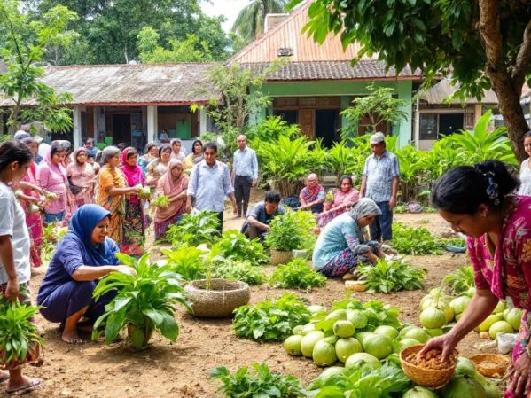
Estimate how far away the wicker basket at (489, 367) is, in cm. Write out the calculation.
Opposite edges: (469, 359), (509, 364)
Actual size ≈ 25.2 cm
Size in the image = √((509 − 469)² + (364 − 359)²) = 40 px
Focal length ≈ 640 px
Distance from the camera = focal length × actual size / size in the image = 640 × 25.2 / 40 = 403.2 cm
